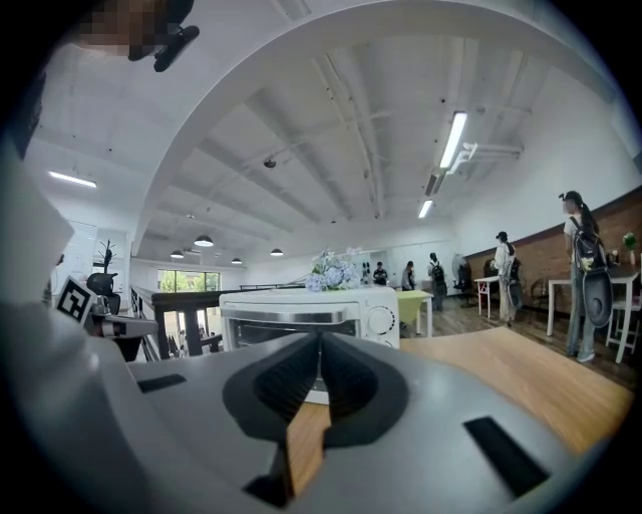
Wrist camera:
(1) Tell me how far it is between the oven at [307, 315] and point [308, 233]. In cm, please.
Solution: Approx. 597.7 cm.
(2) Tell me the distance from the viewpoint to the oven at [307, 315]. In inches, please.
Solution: Approx. 10.2 in.
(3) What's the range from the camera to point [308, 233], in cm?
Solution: Approx. 610.6 cm.
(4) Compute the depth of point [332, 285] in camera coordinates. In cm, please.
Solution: Approx. 33.0 cm.
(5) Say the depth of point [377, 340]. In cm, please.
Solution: Approx. 24.5 cm.
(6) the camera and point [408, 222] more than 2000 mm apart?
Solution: Yes.
